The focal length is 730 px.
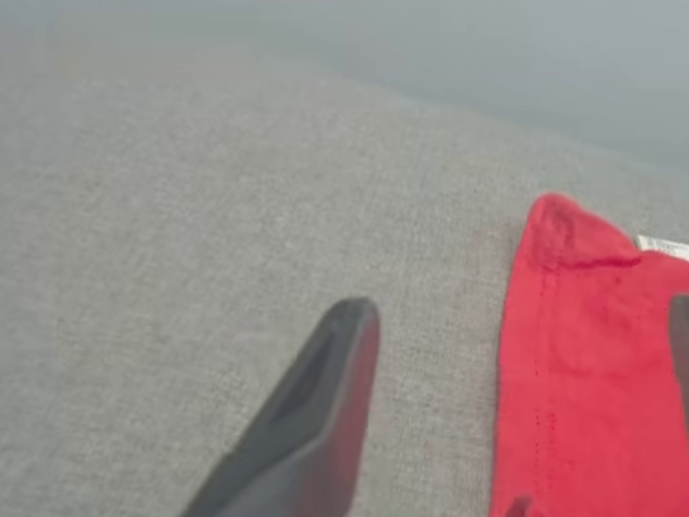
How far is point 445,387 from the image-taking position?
219mm

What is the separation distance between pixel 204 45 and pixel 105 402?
21.9 centimetres

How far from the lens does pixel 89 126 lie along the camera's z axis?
1.009 ft

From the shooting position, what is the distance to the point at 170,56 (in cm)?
36.2

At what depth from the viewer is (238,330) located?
9.01 inches

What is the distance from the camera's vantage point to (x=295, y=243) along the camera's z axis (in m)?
0.261

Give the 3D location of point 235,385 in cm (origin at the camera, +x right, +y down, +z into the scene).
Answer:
(-2.8, 3.5, 21.4)

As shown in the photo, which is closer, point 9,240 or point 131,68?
point 9,240

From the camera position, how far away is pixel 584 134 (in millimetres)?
628

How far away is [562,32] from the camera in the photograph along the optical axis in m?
0.577

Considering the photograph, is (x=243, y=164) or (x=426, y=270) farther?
(x=243, y=164)

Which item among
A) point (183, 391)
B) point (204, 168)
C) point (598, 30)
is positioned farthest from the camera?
point (598, 30)

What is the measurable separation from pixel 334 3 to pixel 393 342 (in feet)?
1.459

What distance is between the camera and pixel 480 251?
270 millimetres

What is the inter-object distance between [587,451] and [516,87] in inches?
18.53

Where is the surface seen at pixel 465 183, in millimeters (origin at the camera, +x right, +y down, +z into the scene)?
(50, -32, 305)

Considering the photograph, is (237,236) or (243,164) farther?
(243,164)

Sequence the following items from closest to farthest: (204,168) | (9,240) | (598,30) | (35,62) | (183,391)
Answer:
(183,391) → (9,240) → (204,168) → (35,62) → (598,30)

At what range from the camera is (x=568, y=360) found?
0.227 meters

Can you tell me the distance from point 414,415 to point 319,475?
13.4 centimetres

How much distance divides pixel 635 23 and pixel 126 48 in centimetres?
39.4

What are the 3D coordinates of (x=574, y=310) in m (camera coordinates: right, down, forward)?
(0.079, 0.019, 0.245)

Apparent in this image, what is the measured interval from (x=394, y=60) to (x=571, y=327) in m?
0.436
